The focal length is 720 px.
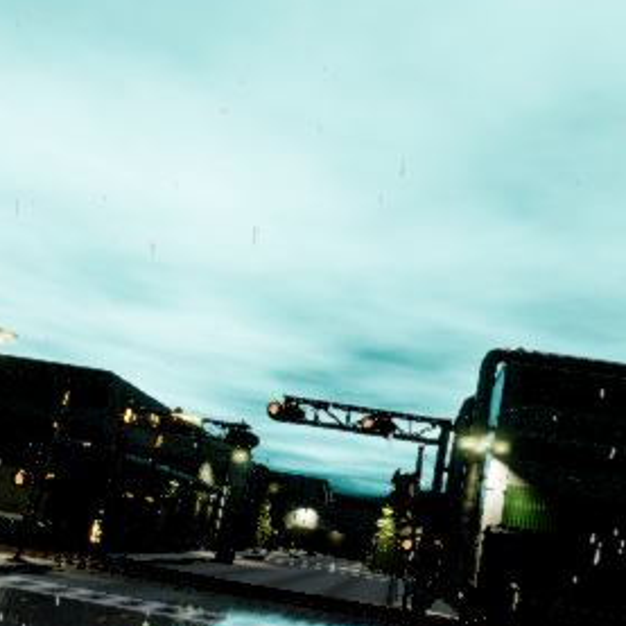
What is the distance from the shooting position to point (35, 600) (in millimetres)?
21790

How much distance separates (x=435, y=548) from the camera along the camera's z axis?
27654mm

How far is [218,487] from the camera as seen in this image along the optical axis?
6793 cm

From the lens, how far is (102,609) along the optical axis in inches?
872

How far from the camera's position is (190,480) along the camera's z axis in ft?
192

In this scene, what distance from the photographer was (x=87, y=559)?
36.2 meters

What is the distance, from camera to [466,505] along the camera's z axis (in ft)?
131

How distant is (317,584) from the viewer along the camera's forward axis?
51.4 meters
